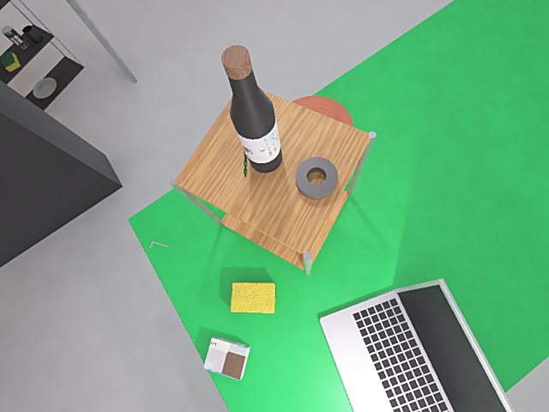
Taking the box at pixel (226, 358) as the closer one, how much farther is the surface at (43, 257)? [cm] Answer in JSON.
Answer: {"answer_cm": 100.7}
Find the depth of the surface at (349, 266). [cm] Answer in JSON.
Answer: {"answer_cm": 75.2}
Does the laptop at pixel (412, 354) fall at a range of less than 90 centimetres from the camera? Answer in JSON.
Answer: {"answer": true}
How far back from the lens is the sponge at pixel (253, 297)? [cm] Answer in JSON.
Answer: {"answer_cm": 72.3}
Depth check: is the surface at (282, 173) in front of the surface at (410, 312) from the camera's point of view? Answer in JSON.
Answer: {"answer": true}
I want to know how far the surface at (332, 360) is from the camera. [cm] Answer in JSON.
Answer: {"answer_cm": 69.0}
